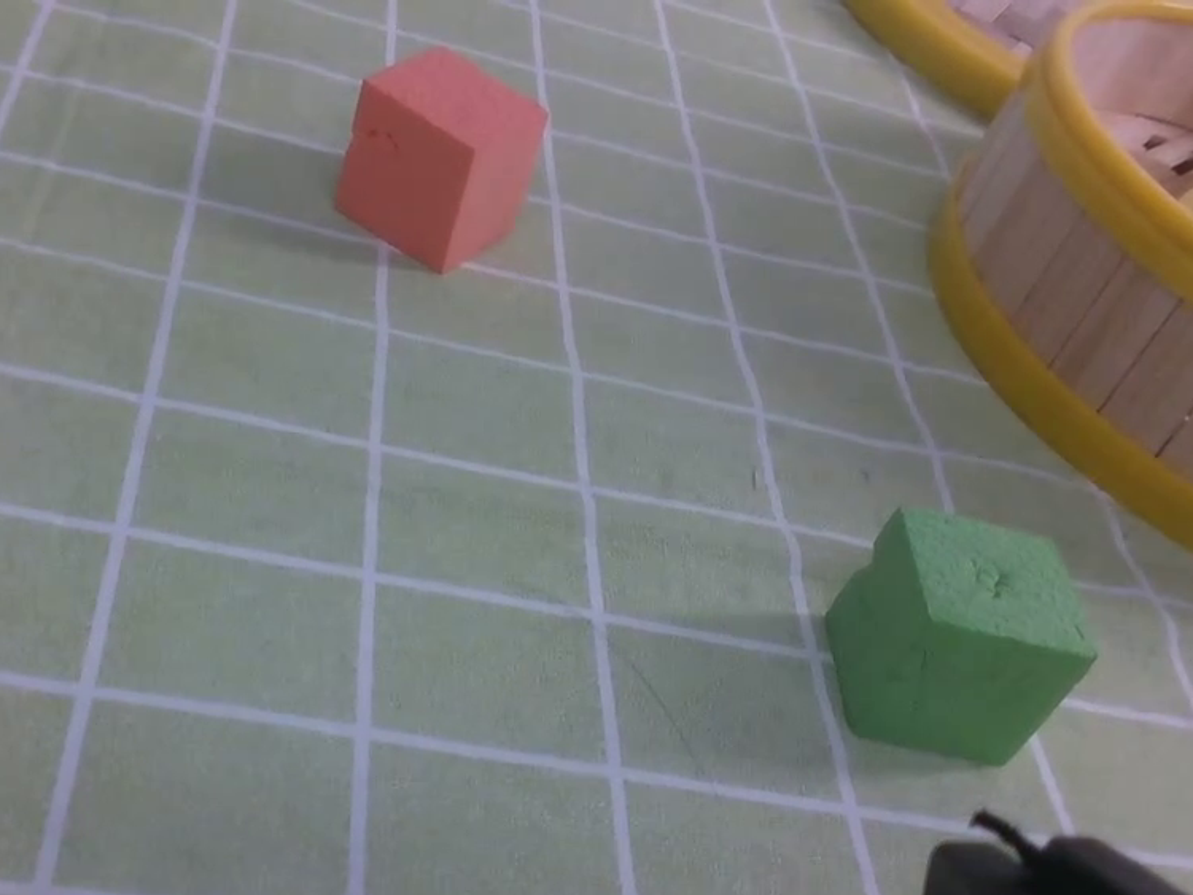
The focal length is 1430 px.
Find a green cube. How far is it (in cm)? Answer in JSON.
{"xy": [956, 655], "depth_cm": 27.4}
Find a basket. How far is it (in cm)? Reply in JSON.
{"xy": [1185, 415], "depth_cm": 36.2}
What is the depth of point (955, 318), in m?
0.415
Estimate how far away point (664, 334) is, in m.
0.373
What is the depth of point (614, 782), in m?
0.264
